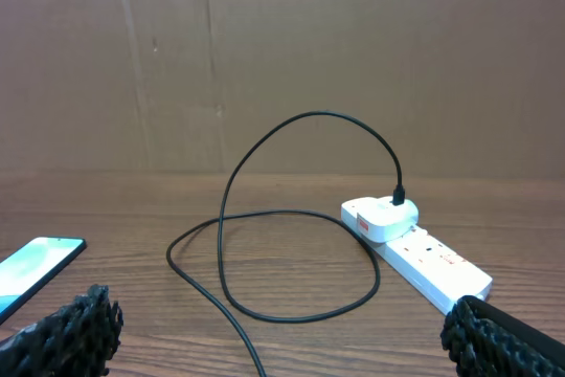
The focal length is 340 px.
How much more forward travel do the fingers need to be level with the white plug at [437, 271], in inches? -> About 8.1 inches along the axis.
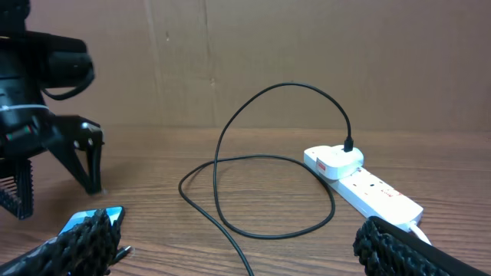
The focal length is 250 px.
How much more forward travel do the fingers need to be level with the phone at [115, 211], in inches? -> About 8.4 inches along the axis.
